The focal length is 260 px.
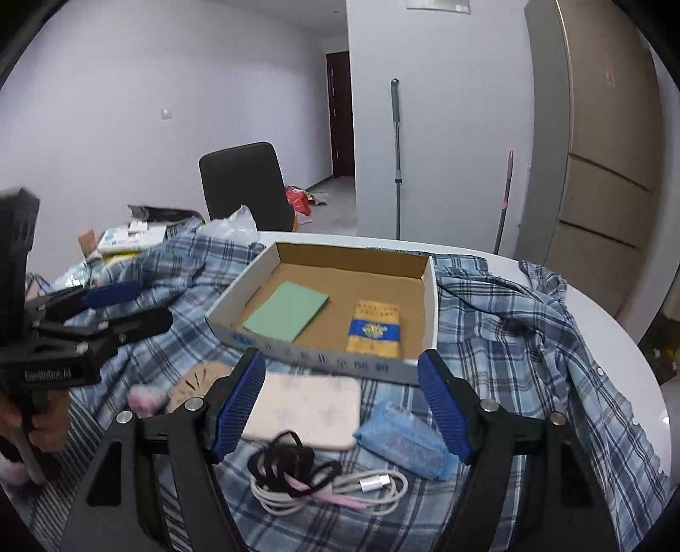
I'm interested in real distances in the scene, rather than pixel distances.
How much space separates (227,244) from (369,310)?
270 millimetres

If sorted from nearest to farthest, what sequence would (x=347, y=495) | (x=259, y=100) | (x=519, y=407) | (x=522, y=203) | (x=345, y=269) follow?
(x=347, y=495), (x=519, y=407), (x=345, y=269), (x=522, y=203), (x=259, y=100)

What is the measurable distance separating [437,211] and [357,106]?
71.1 cm

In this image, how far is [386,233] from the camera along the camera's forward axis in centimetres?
148.8

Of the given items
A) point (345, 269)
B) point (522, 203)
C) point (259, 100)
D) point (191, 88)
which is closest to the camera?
point (345, 269)

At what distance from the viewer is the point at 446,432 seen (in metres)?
0.076

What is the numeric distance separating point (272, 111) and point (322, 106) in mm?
1316

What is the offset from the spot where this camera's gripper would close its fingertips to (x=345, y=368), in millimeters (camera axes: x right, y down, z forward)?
(5, 44, 109)

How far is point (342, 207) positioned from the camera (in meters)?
2.912

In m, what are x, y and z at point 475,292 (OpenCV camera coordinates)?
(0.183, 0.012, 0.316)

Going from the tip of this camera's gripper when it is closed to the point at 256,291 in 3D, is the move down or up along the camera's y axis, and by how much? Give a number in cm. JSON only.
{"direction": "up", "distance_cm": 2.6}

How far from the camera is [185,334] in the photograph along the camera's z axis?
0.290 metres

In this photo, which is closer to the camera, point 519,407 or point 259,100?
point 519,407

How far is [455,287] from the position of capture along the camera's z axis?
336 mm

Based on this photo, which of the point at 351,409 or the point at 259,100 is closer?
the point at 351,409

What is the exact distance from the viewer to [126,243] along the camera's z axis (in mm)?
424

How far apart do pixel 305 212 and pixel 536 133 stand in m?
2.183

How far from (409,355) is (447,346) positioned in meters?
0.049

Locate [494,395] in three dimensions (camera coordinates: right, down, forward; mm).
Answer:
(154, 110, 208)

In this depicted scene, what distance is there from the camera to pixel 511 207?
1117mm

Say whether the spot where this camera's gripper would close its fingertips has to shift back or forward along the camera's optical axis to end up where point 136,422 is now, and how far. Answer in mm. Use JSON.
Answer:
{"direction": "back", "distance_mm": 70}

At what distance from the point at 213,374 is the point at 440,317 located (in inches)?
10.46

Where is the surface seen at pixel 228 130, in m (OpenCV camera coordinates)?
(-0.962, -1.339, 1.845)

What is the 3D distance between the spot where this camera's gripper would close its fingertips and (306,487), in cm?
10.9

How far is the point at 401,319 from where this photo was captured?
307mm

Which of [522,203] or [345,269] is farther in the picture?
[522,203]

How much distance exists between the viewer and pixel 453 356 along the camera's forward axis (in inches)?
10.21
